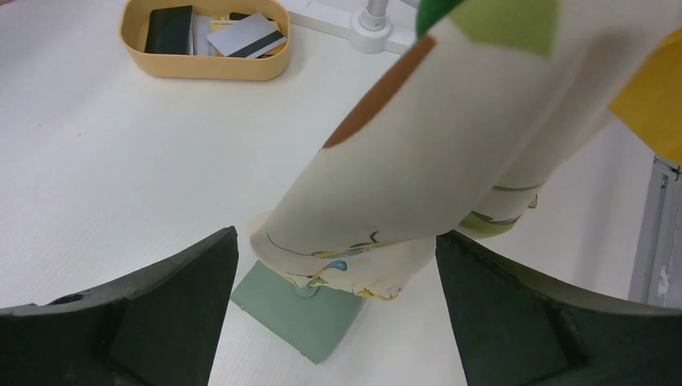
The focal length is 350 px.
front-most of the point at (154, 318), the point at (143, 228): the point at (154, 318)
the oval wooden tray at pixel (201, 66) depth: 400 mm
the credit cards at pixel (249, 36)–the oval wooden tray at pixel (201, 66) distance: 74 mm
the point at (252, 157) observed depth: 396 mm
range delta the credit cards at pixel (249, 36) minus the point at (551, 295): 354 mm
